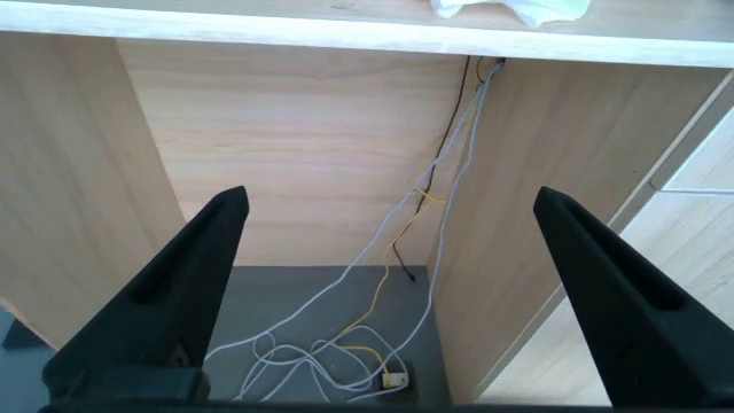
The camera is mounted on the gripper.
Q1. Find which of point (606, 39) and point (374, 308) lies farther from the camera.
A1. point (374, 308)

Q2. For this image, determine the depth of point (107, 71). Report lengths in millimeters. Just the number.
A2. 698

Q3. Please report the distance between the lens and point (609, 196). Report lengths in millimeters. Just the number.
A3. 460

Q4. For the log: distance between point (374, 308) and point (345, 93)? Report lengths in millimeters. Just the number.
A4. 640

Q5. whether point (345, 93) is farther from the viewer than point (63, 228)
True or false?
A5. True

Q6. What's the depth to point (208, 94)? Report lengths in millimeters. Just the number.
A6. 801

